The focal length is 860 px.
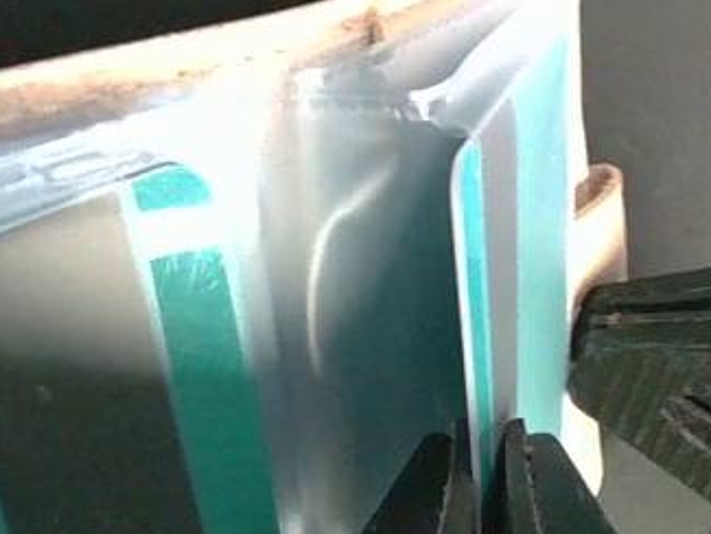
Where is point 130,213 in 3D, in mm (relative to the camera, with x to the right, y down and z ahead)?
(-21, -5, 84)

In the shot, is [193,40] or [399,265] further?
[399,265]

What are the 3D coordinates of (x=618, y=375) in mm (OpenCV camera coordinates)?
(41, 17, 132)

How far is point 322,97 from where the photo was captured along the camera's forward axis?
97mm

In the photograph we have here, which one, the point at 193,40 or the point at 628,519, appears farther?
the point at 628,519

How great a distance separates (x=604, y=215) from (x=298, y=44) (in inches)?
2.58

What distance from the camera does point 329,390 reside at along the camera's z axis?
4.24 inches

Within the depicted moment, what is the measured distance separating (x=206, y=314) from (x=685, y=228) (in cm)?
12.5

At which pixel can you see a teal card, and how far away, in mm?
(473, 283), 99 mm

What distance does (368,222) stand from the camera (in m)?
0.10

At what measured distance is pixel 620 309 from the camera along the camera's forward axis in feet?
0.45

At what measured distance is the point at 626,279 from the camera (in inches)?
6.02

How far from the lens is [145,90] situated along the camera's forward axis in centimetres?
8.4

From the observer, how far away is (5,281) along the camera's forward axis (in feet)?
0.25

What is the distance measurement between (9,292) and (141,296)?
0.040 ft

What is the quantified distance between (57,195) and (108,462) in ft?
0.09

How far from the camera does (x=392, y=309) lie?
0.352 feet

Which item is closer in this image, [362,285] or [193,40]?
[193,40]
